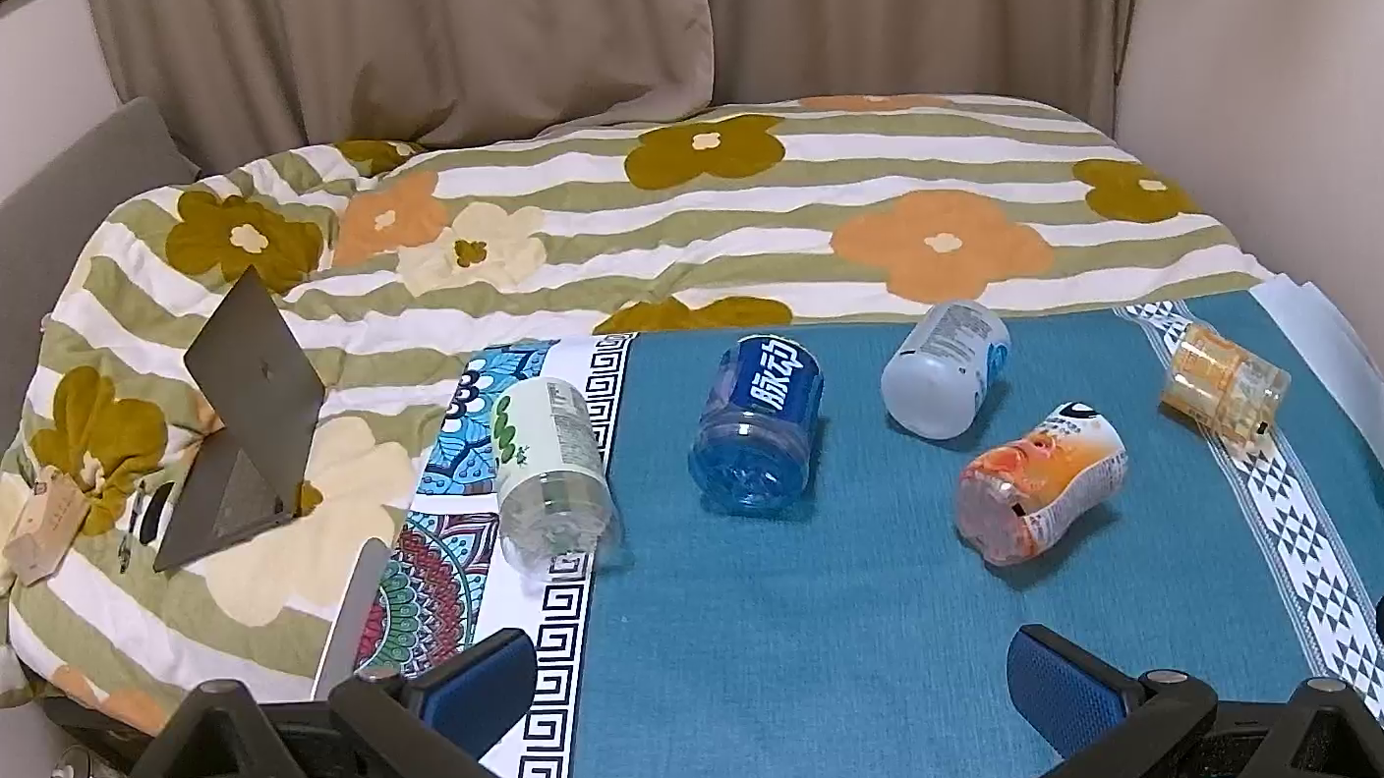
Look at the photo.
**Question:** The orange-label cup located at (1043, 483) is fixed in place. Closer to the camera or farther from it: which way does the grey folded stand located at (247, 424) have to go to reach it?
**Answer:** closer

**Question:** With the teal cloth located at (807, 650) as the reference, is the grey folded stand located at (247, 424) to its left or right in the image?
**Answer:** left

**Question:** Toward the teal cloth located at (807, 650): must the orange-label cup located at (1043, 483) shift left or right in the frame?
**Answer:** left

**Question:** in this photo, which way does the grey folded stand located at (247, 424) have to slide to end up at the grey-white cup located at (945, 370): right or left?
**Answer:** right

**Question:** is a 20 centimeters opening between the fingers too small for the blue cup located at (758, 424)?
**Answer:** no

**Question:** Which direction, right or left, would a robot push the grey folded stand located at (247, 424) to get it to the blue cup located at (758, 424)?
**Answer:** right

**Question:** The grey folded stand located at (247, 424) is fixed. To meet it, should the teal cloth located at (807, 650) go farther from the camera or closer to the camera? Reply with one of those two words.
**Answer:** farther

